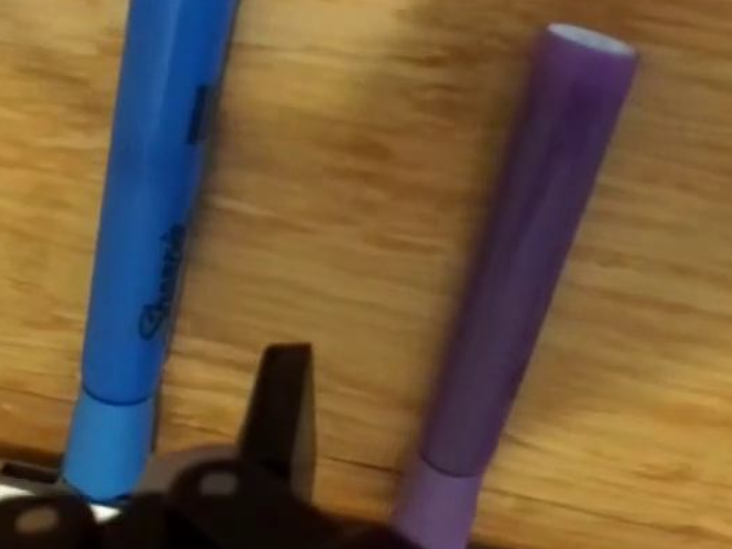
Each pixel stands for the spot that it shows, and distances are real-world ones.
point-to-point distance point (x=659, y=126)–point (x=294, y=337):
8.7 cm.
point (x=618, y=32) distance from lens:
18.6 cm.
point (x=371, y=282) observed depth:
21.2 cm.
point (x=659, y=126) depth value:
19.2 cm.
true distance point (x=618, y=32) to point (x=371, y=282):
7.0 cm.
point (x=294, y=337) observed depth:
21.9 cm.
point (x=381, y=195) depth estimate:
20.4 cm.
